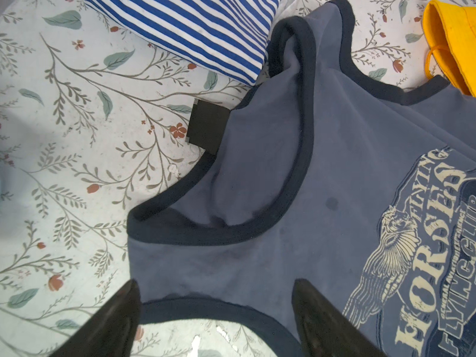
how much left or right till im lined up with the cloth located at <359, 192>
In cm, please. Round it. right by 16 centimeters
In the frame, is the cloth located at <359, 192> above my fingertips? yes
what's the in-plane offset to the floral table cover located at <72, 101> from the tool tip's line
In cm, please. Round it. left by 14 centimeters / up by 6 centimeters
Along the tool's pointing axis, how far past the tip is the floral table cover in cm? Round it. 14 centimeters
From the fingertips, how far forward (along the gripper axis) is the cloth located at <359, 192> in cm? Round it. 13 centimeters
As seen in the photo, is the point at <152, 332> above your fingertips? no
